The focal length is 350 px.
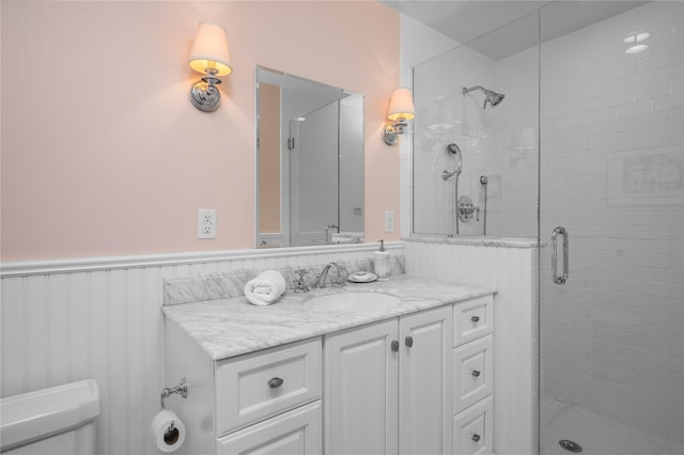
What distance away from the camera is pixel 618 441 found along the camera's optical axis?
1.80 m

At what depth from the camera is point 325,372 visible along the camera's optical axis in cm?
112

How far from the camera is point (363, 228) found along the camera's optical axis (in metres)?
2.04

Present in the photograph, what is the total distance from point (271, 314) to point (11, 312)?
31.7 inches

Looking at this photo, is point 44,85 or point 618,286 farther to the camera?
point 618,286

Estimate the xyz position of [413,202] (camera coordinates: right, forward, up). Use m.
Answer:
(0.46, 2.29, 0.16)

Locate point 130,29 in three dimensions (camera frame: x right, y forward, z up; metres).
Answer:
(-0.79, 1.32, 0.74)

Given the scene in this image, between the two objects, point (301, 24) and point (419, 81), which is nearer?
point (301, 24)

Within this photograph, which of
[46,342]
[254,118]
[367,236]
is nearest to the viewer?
[46,342]

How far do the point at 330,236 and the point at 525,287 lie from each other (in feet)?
3.16

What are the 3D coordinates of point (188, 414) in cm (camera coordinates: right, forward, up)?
(-48, 110, -58)

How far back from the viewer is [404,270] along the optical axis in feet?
7.12

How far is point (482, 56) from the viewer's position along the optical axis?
2271 mm

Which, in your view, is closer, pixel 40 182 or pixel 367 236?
pixel 40 182

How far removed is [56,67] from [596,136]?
241 centimetres

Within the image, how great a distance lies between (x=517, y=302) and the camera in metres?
1.64

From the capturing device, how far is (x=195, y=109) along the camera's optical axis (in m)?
1.45

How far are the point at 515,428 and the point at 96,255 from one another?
192 cm

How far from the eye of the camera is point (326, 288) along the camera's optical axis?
1745 mm

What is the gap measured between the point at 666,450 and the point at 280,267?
2.07 metres

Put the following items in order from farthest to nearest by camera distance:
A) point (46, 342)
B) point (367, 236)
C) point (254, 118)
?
point (367, 236) → point (254, 118) → point (46, 342)

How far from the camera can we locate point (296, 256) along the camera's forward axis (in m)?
1.75

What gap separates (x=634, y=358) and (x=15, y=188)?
2.74 meters
